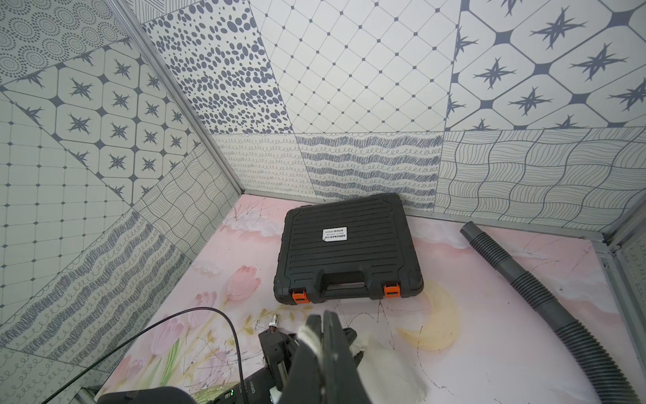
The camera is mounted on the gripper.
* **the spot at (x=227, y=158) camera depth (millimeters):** 934
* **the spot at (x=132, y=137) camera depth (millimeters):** 669
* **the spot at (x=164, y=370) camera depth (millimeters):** 590
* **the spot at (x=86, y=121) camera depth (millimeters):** 577
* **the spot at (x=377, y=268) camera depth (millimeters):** 546
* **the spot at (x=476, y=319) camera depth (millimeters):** 494
